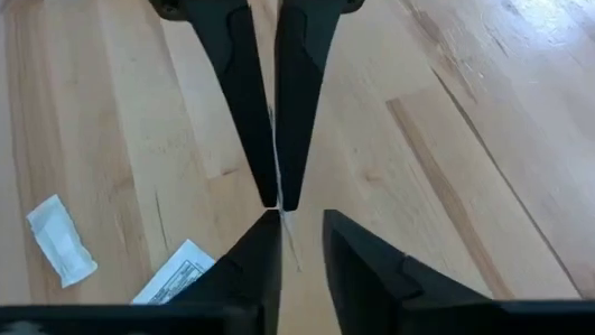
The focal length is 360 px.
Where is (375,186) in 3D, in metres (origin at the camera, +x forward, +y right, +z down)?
(0.232, 0.048, 0.012)

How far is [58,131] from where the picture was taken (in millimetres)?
247

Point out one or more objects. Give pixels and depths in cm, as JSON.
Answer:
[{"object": "thin white packet", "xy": [277, 180], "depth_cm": 10.2}]

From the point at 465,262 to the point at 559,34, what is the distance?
7.55 inches

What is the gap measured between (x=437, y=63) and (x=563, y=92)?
0.09m

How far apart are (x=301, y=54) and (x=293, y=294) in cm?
15.0

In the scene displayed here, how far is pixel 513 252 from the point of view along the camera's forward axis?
216 mm

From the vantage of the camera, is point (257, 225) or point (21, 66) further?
point (21, 66)

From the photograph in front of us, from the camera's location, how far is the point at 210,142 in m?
0.24

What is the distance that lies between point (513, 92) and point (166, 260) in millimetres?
254

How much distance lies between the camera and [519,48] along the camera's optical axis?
274 millimetres

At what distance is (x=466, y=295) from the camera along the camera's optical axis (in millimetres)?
63

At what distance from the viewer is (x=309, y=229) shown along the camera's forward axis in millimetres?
221

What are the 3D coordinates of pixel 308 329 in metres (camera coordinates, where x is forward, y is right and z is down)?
(0.199, 0.006, 0.088)

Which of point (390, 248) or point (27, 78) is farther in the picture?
point (27, 78)

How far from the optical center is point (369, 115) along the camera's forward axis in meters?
0.25

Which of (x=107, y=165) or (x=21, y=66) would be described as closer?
(x=107, y=165)

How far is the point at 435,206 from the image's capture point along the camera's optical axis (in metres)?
0.23
